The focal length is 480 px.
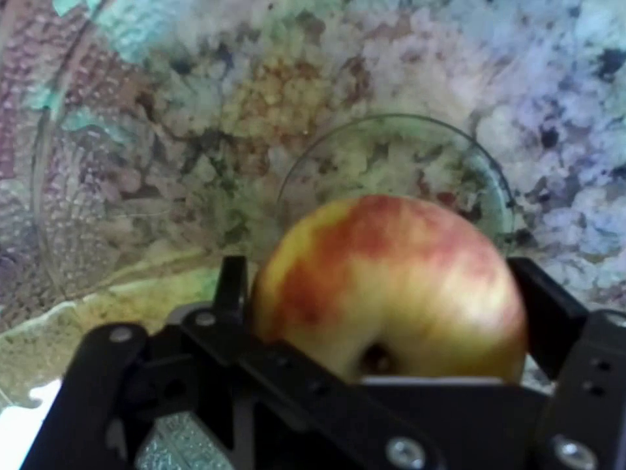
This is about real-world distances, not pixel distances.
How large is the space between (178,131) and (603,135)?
0.494ft

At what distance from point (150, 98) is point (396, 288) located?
0.119m

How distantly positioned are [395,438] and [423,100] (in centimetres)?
12.7

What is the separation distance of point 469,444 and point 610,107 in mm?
134

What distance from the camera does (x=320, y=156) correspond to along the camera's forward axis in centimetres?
18.0

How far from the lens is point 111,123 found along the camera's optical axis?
18.3cm

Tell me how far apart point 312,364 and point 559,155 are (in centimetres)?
12.8

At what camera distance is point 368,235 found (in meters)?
0.129

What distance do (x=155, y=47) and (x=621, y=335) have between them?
0.168m

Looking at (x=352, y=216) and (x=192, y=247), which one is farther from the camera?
(x=192, y=247)

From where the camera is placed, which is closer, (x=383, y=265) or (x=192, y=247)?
(x=383, y=265)

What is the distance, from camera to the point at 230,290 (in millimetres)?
131

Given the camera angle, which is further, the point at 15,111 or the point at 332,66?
the point at 332,66

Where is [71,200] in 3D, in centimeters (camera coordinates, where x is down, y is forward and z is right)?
(-1.4, 19.5, -10.1)

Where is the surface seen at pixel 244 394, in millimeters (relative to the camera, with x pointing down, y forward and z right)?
(31, 93, -13)

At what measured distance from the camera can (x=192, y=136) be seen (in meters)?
0.183

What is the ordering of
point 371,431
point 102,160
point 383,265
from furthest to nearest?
point 102,160
point 383,265
point 371,431

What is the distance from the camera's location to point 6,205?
144 millimetres

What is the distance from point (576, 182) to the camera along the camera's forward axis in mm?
174

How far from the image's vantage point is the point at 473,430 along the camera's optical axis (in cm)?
8.6

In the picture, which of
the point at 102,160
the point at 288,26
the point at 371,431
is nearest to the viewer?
the point at 371,431

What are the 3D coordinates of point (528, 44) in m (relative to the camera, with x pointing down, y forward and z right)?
(-0.062, 0.160, 0.070)

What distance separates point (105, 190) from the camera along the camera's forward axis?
194 mm
